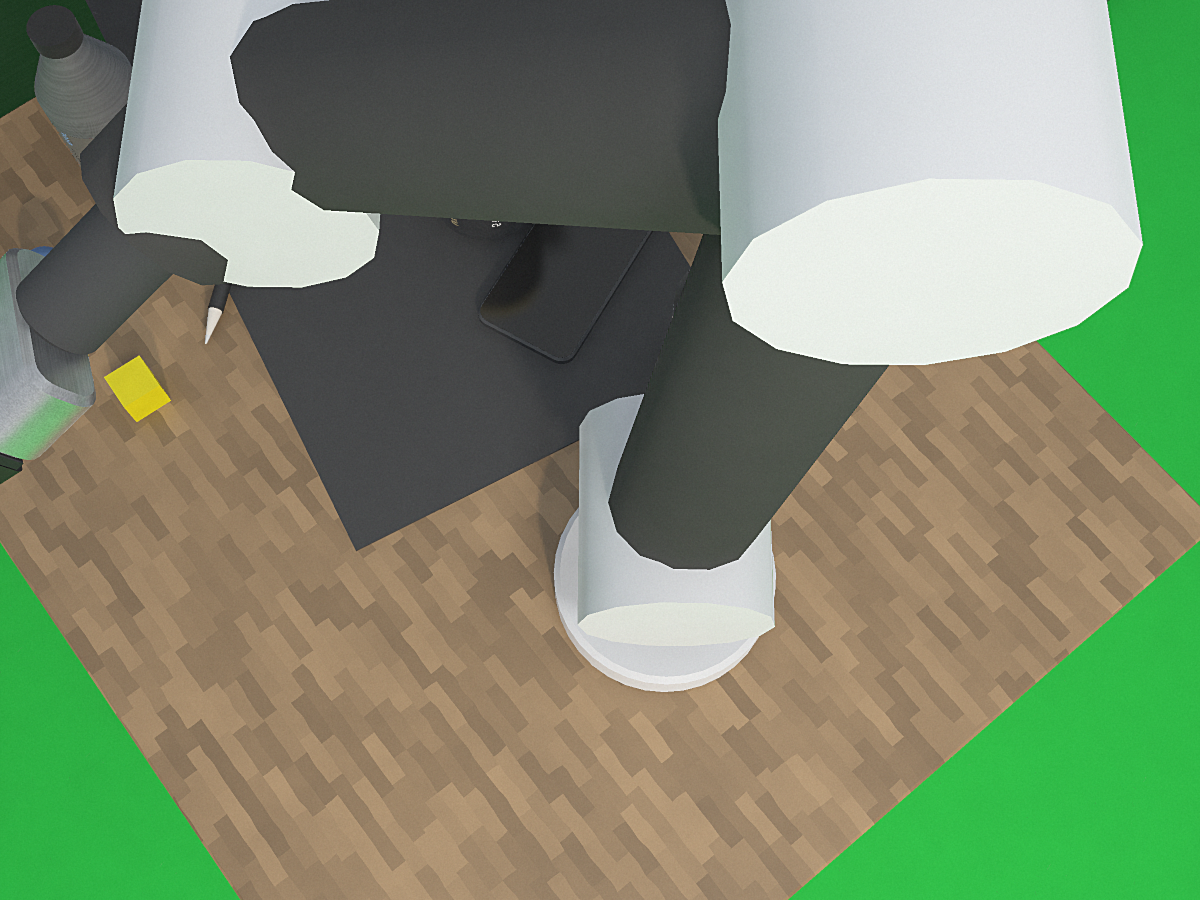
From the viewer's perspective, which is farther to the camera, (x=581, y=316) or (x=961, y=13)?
(x=581, y=316)

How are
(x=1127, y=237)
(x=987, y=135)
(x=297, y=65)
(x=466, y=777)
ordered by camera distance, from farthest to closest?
(x=466, y=777)
(x=297, y=65)
(x=1127, y=237)
(x=987, y=135)

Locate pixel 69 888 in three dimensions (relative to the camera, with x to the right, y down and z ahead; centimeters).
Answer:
(-63.8, 52.7, 163.7)

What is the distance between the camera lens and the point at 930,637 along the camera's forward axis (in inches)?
35.32

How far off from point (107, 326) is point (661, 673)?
1.310ft

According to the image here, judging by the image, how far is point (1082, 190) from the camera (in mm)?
324

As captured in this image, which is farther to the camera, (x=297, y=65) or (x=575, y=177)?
(x=297, y=65)

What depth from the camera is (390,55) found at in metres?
0.47

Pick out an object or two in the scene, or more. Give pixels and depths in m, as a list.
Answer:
- block (137, 388): 0.924 m

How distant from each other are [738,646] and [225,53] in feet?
1.59

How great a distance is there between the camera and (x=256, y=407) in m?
0.95

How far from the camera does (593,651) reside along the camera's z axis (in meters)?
0.86

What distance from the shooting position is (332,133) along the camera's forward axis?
50.1 cm

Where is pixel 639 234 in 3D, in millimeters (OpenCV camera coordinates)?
(29, -156, 987)

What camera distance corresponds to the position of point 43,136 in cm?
102.4

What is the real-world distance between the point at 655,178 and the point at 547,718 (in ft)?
1.75

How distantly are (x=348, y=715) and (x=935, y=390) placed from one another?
0.46 metres

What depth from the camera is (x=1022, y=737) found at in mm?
1707
